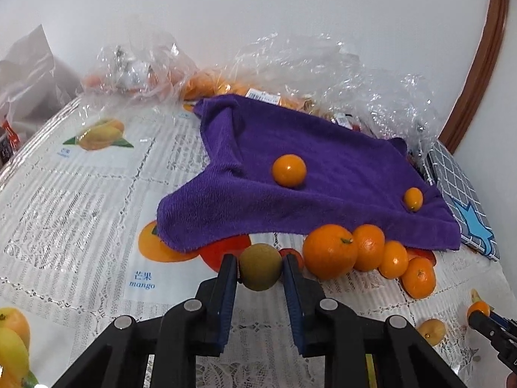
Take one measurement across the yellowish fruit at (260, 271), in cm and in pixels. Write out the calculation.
Actual size ≈ 2.5 cm
Edges: (260, 243), (260, 290)
Apparent size = 290 - 243 = 47 px
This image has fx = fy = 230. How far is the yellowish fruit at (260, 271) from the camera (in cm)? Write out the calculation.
Distance = focal length · actual size / apparent size = 230 · 2.5 / 47 = 12.2 cm
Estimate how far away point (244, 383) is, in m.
0.097
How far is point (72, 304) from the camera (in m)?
0.094
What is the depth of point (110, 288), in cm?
11.2
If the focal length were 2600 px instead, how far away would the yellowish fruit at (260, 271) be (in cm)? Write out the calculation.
Distance = focal length · actual size / apparent size = 2600 · 2.5 / 47 = 138.3 cm
